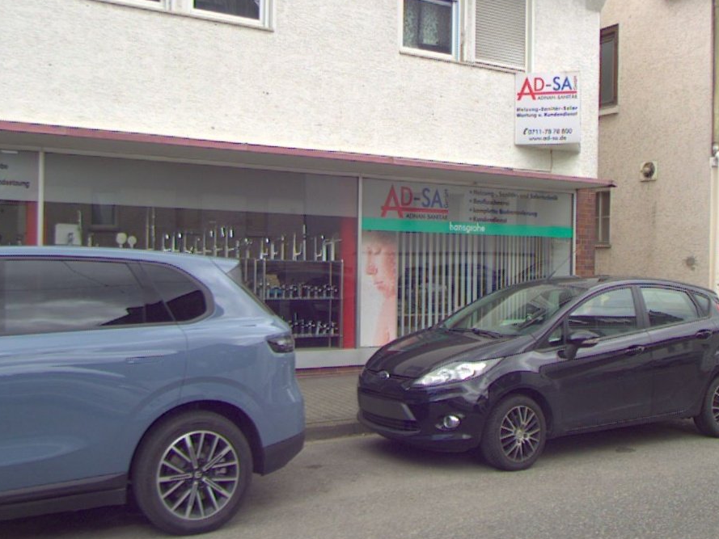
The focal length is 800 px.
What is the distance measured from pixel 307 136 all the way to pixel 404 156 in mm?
1237

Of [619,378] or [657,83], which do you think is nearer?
[619,378]

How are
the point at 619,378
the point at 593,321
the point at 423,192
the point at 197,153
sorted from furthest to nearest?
the point at 423,192 > the point at 197,153 > the point at 593,321 > the point at 619,378

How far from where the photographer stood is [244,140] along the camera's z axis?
366 inches

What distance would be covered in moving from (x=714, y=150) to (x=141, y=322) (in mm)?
12156

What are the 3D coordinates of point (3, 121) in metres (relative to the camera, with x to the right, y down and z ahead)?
(-3.35, -1.34, 7.40)

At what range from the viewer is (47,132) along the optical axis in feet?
26.4

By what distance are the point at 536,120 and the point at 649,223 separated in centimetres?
473

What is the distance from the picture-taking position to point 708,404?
24.3 ft

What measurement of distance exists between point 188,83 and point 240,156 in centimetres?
101

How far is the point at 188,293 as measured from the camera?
4922mm

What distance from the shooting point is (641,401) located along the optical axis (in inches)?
272

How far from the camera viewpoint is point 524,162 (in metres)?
11.7

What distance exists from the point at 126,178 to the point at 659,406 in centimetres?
594

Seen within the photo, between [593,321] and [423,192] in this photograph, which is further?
[423,192]

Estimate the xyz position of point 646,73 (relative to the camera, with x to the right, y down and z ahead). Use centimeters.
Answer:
(544, -358, 1512)

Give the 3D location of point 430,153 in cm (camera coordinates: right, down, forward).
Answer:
(95, -152, 1079)

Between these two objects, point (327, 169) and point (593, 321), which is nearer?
point (593, 321)

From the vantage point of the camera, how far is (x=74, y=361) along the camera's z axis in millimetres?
4322

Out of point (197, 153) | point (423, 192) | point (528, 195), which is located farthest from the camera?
point (528, 195)

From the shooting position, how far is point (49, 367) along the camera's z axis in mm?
4230

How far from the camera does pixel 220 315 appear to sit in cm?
492

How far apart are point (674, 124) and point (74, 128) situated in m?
10.9
